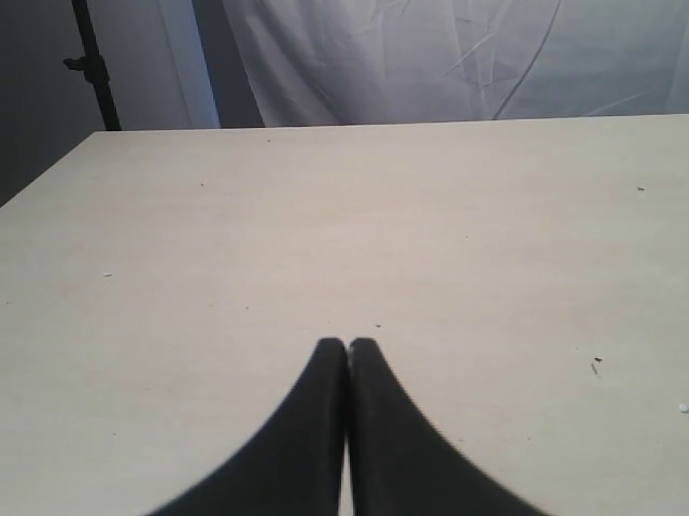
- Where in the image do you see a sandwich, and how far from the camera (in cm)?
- The camera can't see the sandwich from here.
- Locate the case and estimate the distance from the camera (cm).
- The camera can't see the case from here.
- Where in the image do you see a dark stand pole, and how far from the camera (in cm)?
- (92, 65), 75.4 centimeters
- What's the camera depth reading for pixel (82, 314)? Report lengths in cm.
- 41.1 centimeters.
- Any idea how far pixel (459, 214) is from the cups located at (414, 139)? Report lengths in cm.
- This photo doesn't show any cups.
